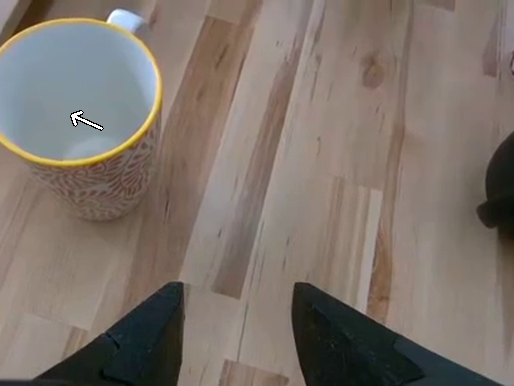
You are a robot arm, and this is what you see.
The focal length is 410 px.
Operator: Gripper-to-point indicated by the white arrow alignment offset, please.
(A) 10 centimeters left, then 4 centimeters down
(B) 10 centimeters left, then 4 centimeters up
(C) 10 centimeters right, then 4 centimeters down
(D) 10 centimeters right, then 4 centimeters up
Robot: (B) 10 centimeters left, then 4 centimeters up
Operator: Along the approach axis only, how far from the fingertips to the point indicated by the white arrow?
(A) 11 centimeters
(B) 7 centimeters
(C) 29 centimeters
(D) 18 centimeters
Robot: (D) 18 centimeters
